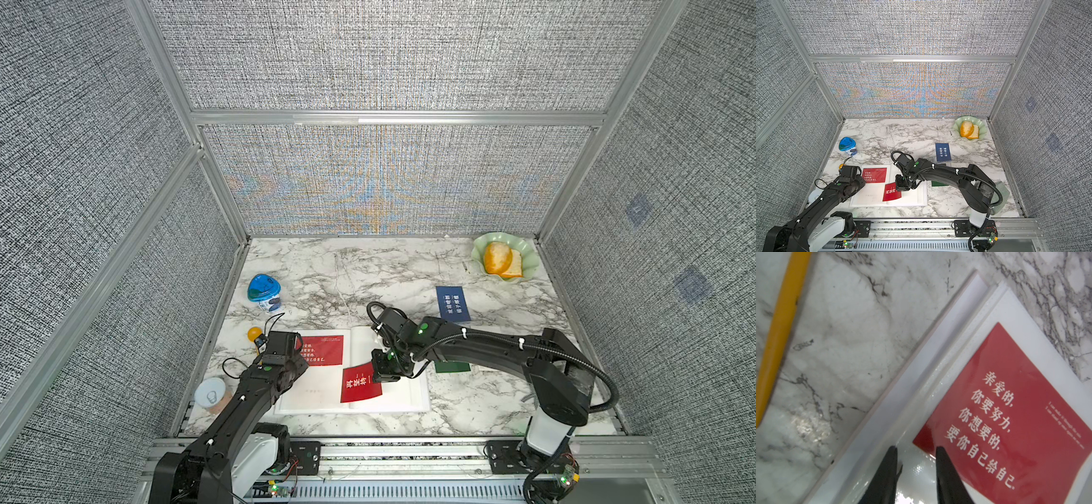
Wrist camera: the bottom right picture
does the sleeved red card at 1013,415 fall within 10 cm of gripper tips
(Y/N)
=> Y
